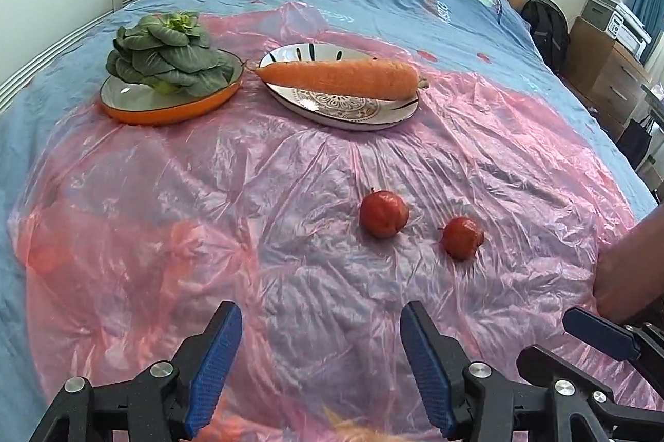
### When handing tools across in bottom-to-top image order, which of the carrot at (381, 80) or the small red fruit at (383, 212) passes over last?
the carrot

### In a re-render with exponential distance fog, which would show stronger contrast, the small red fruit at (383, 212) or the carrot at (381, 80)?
the small red fruit

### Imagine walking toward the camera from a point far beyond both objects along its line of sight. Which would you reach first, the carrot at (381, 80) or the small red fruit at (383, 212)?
the carrot

